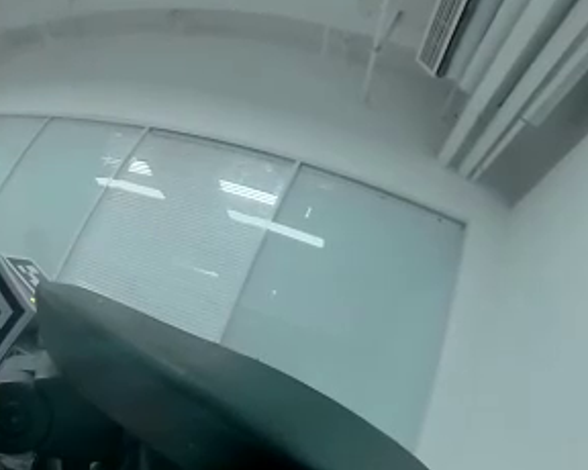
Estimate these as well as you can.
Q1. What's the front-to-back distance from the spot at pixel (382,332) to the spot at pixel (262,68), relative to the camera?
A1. 0.95 m

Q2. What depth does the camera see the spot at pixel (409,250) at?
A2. 1.69 m

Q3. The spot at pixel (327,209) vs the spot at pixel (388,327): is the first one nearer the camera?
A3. no

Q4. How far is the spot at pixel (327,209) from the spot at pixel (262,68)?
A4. 1.34 m

